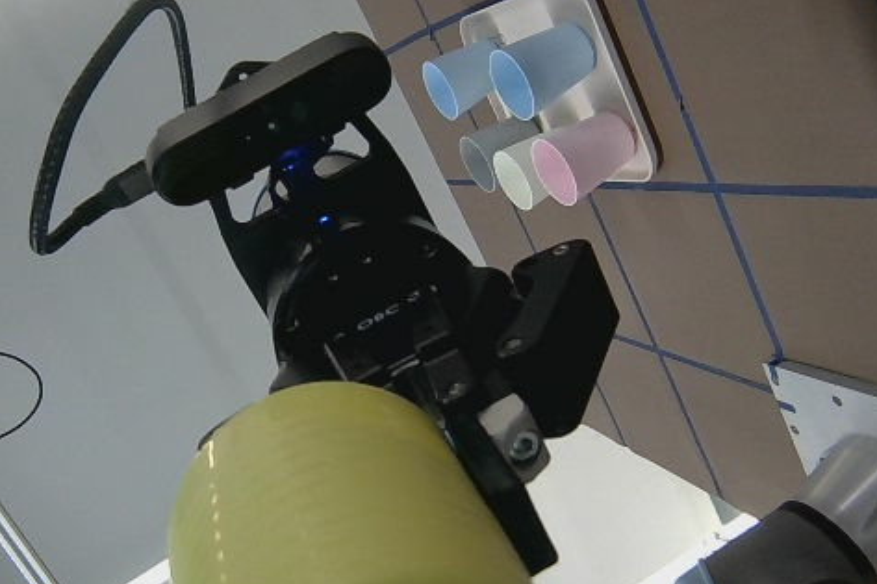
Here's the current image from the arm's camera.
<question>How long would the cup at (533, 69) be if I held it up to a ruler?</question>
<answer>10.1 cm</answer>
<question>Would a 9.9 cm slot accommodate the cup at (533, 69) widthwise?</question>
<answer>Yes</answer>
